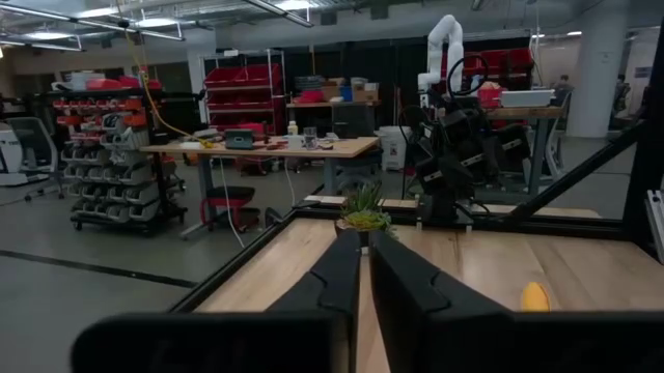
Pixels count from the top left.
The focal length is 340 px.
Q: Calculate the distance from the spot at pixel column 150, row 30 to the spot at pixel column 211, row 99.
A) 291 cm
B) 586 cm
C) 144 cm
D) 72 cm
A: C)
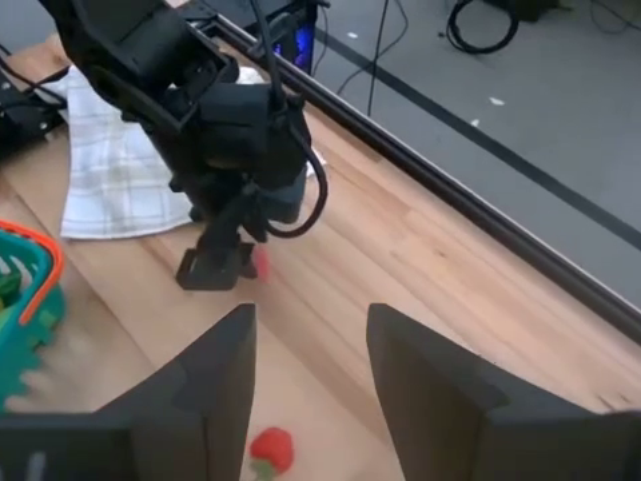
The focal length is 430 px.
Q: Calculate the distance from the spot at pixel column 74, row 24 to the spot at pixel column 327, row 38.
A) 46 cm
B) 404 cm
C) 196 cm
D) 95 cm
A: C)
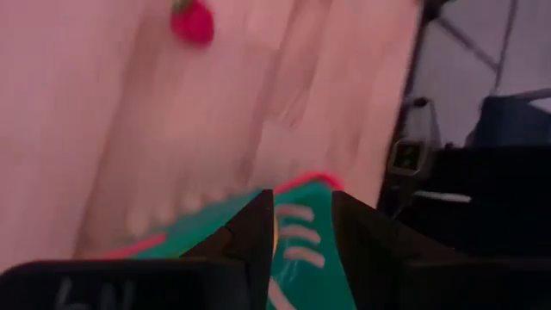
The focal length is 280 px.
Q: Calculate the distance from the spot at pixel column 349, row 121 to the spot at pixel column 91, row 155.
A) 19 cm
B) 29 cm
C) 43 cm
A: B)
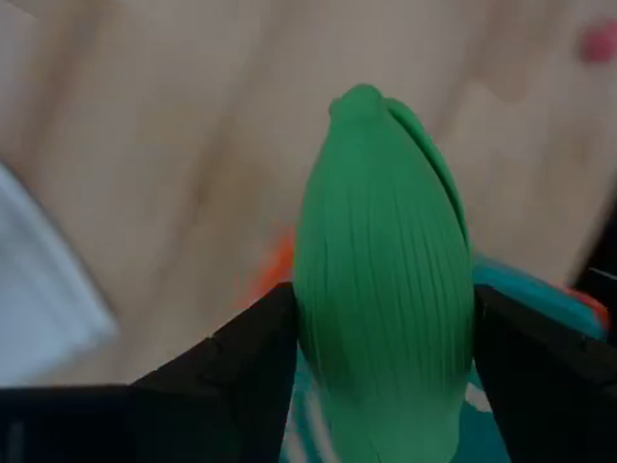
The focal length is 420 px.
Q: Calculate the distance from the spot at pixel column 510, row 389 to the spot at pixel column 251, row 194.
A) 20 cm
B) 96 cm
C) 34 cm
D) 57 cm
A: A)
